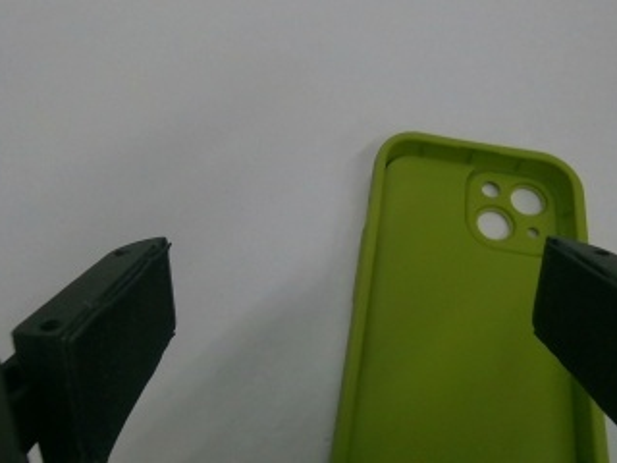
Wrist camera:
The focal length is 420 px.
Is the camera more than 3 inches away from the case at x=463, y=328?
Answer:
yes
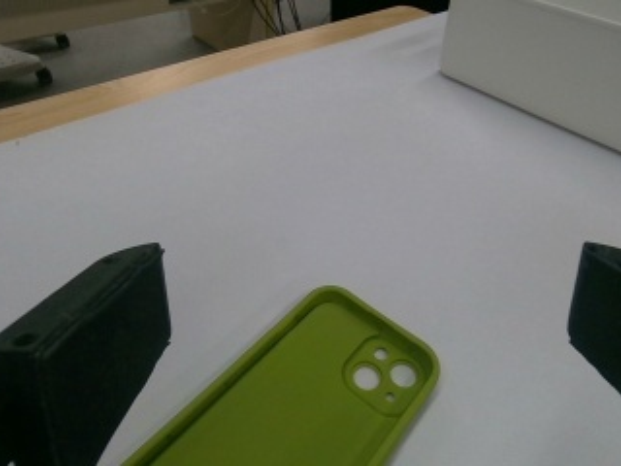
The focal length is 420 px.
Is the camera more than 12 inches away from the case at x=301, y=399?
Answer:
no
